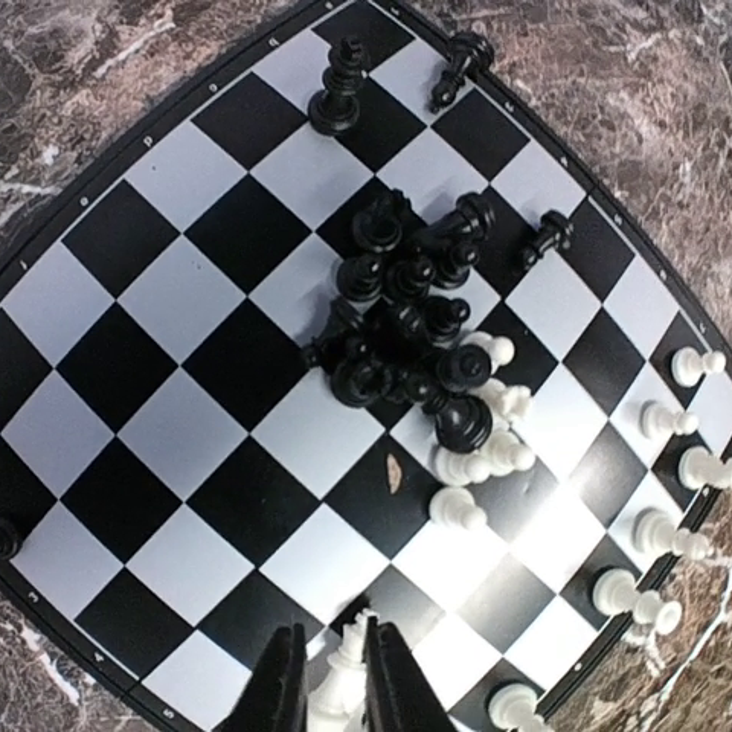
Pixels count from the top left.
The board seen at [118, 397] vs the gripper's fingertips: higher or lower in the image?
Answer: higher
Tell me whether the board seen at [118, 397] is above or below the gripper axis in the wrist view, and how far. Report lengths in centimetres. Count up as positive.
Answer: +1.2
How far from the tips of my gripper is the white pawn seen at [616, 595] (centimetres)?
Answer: 13.8
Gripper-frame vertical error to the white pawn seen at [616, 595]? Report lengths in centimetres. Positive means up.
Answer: -6.1
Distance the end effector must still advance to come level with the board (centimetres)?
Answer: 8.3
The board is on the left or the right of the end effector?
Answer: left
